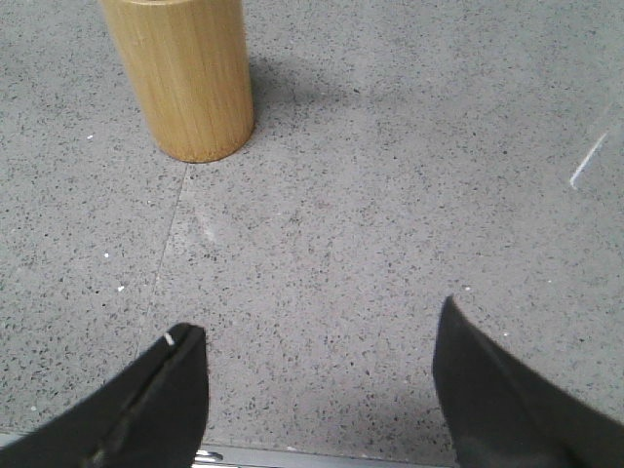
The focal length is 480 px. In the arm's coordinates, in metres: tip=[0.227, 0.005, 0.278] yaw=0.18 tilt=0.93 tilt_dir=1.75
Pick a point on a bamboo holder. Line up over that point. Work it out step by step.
Bamboo holder: pixel (182, 51)
Going straight down, the gripper lands at: (326, 454)
Gap right in the image ≈ -0.072 m
Gap up in the image ≈ 0.192 m
Image right, in the arm's axes = (cos(yaw), sin(yaw)) = (cos(0.18), sin(0.18)) = (0.984, 0.179)
Image up, in the arm's axes = (-sin(yaw), cos(yaw)) = (-0.179, 0.984)
Move = gap right · image right + gap up · image up = -0.072 · (0.984, 0.179) + 0.192 · (-0.179, 0.984) = (-0.105, 0.176) m
New position = tip + move = (0.227, 0.005) + (-0.105, 0.176) = (0.122, 0.181) m
Length of the move = √((-0.105)² + 0.176²) = 0.205 m
Lined up already (within 0.02 m)? 0.205 ≥ 0.02, so no
